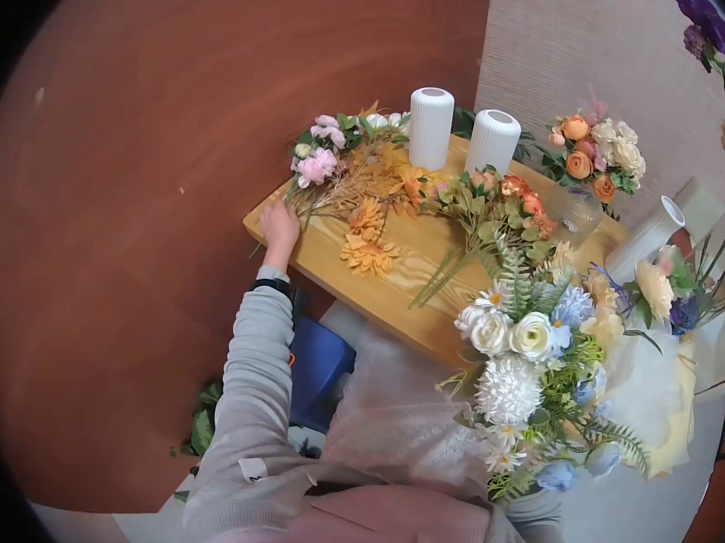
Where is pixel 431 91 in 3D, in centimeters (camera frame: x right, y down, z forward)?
(14.1, -39.8, 50.3)

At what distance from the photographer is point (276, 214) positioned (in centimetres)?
51.8

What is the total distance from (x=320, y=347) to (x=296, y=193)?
1.334 feet

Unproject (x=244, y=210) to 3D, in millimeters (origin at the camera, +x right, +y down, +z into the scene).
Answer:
(-288, -146, 621)

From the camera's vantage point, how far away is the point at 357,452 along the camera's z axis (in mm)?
455

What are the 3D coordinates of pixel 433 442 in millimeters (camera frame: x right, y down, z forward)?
(131, 335, 456)

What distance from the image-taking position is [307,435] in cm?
97.4

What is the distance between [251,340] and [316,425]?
487 millimetres

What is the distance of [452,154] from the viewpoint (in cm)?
70.3

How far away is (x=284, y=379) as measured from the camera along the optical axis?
36.7 cm

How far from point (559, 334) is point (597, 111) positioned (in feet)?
1.393

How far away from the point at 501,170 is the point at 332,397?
28.71 inches

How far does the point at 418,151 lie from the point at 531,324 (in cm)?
54.4

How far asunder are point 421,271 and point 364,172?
0.868 feet

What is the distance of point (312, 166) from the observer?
1.766 feet

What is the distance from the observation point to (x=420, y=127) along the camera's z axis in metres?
0.555

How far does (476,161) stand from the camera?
1.582 ft

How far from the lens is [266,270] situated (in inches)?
17.34
